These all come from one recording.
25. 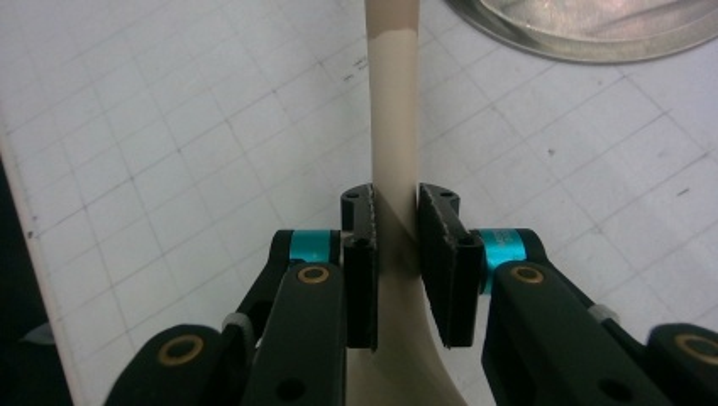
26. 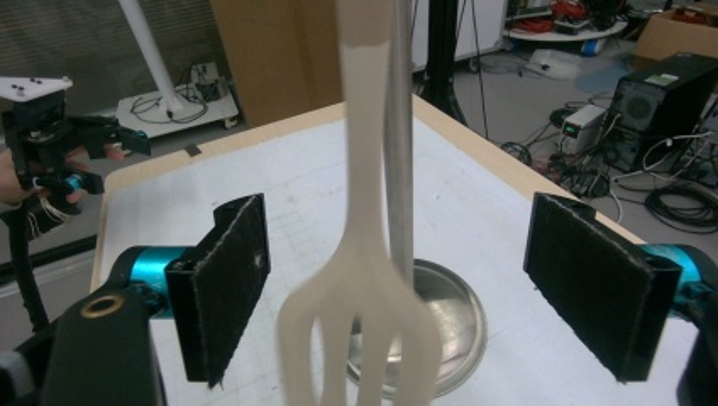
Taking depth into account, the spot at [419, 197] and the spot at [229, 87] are 2289 mm apart.
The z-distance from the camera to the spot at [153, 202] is 540 mm.
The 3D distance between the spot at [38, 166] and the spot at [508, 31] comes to 2705 mm.
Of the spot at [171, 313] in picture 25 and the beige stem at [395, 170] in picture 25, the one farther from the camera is the spot at [171, 313] in picture 25.
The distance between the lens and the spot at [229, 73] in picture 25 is 166 mm.
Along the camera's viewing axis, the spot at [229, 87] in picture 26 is 2425 mm out.
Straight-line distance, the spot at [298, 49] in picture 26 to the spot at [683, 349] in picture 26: 2016 mm.
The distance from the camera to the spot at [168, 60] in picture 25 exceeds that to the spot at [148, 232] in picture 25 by 23 mm.
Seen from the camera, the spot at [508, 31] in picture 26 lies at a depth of 2451 mm.
